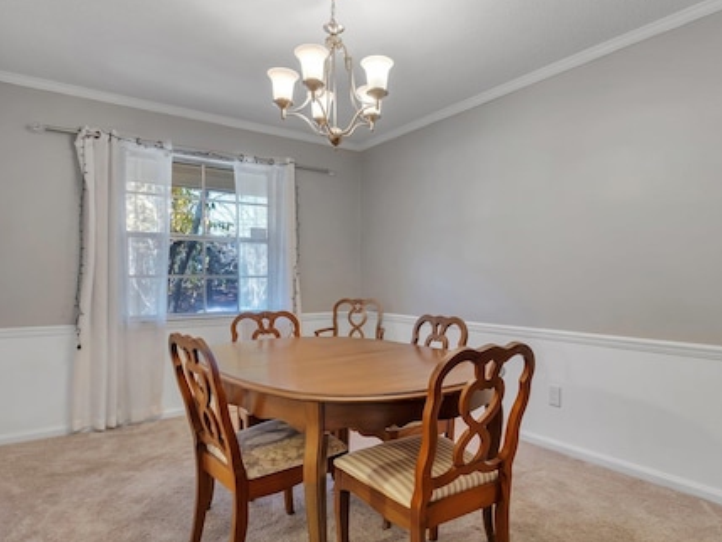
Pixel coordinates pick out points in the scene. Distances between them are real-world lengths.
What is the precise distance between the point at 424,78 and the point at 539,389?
7.14 ft

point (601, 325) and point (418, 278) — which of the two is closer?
point (601, 325)

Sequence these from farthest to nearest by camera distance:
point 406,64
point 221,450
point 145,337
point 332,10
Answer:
1. point 145,337
2. point 406,64
3. point 332,10
4. point 221,450

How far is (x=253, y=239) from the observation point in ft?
13.6

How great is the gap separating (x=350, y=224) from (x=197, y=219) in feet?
4.63

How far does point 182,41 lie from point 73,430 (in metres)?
2.63

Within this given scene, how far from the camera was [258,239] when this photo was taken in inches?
164

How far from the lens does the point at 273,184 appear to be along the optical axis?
4.19 meters

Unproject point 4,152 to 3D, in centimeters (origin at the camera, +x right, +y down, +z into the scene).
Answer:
(-229, -76, 326)

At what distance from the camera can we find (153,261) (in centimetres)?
365

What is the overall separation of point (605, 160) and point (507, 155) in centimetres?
71

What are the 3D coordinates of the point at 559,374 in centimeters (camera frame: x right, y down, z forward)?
(124, 65, 284)

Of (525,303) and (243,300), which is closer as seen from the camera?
(525,303)

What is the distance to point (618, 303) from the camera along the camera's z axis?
8.37 ft

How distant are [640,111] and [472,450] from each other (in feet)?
6.97

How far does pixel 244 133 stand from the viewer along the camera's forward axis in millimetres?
4127

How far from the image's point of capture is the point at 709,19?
86.5 inches

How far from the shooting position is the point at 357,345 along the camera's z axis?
2.51 metres

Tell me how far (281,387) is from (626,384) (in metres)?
1.98

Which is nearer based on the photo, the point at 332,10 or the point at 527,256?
the point at 332,10

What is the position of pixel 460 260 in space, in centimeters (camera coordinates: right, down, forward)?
(77, -8, 357)

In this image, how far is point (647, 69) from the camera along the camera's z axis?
2439 mm

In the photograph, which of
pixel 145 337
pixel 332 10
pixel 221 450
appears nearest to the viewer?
pixel 221 450
